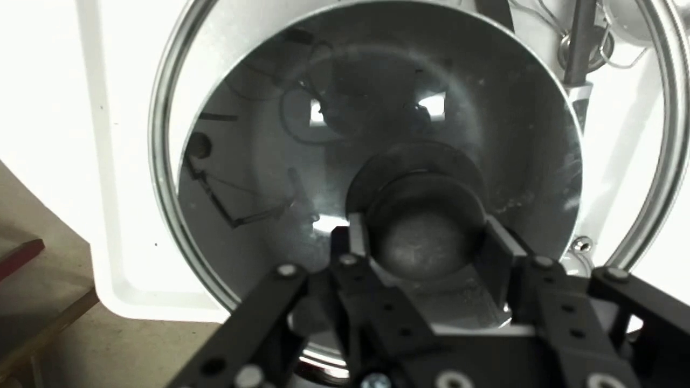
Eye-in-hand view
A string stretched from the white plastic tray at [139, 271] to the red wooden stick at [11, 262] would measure 105.2 cm.
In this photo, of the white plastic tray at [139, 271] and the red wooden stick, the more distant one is the red wooden stick.
